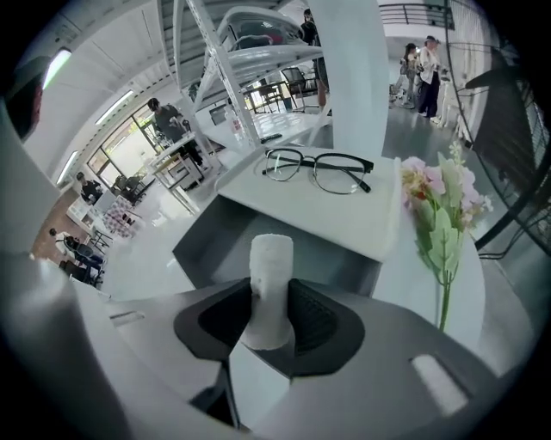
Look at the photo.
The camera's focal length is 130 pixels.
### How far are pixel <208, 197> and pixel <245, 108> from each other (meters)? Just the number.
1.57

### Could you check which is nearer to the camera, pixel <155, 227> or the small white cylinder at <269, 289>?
small white cylinder at <269, 289>

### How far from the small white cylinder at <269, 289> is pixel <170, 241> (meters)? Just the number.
2.03

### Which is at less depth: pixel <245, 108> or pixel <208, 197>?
pixel <245, 108>

